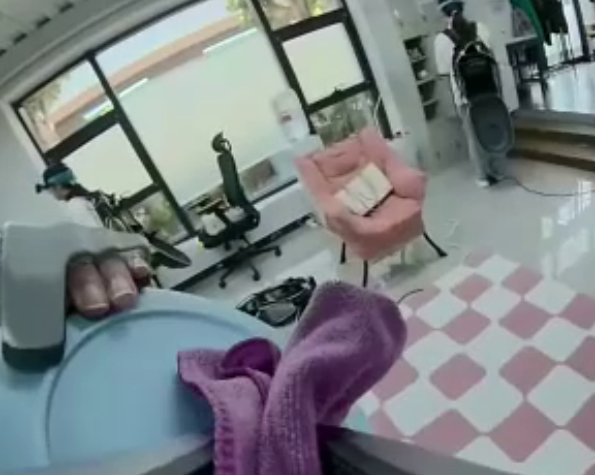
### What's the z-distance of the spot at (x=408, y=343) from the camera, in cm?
about 56.8 centimeters

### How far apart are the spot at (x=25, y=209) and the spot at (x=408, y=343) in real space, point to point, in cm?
about 354.3 centimeters

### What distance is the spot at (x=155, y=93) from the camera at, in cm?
about 288.5 centimeters

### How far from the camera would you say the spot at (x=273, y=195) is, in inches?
about 132.0 inches

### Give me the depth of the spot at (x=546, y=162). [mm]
about 2416 millimeters

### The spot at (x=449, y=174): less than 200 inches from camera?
yes

